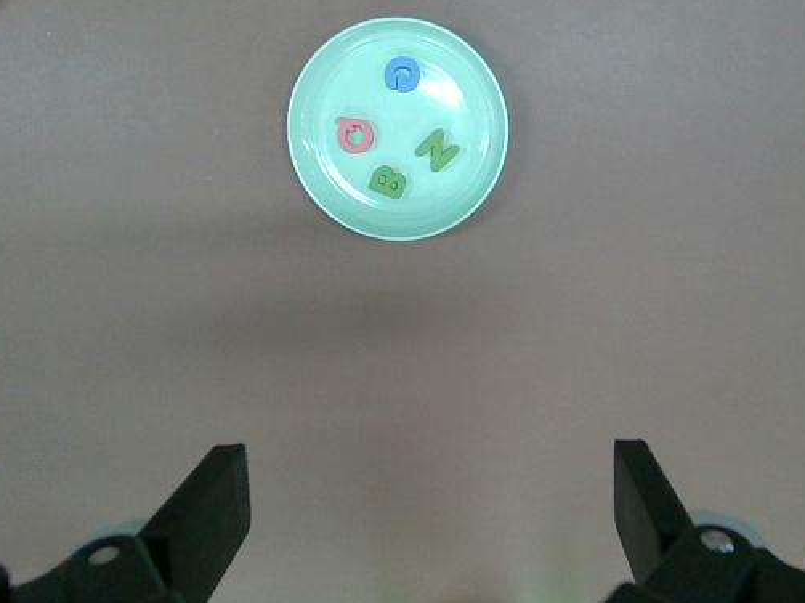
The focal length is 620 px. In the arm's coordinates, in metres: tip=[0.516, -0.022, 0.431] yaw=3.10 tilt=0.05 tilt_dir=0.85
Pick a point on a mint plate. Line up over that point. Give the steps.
Mint plate: pixel (469, 98)
Where the gripper would land: (471, 217)
Offset right in the image ≈ -0.002 m
Offset up in the image ≈ 0.112 m
Image right, in the arm's axes = (cos(yaw), sin(yaw)) = (cos(3.10), sin(3.10)) = (-0.999, 0.042)
Image up, in the arm's axes = (-sin(yaw), cos(yaw)) = (-0.042, -0.999)
Move = offset right * image right + offset up * image up = -0.002 * (-0.999, 0.042) + 0.112 * (-0.042, -0.999) = (-0.003, -0.112) m
New position = tip + move = (0.516, -0.022) + (-0.003, -0.112) = (0.513, -0.134) m
Length of the move = sqrt((-0.003)^2 + (-0.112)^2) = 0.112 m
Lined up already (within 0.02 m)? 0.112 >= 0.02, so no
